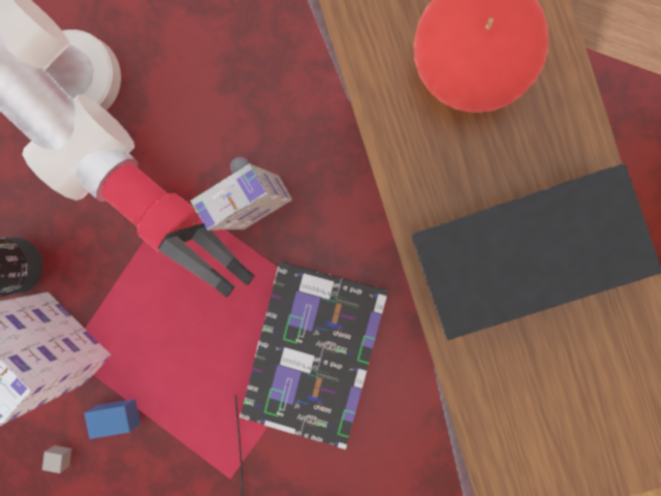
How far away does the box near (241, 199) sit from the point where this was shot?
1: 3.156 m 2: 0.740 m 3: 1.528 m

2

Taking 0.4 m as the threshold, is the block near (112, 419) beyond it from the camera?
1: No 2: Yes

2

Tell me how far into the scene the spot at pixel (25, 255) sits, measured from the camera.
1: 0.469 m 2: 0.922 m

2

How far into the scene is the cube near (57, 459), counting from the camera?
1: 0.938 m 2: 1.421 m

1

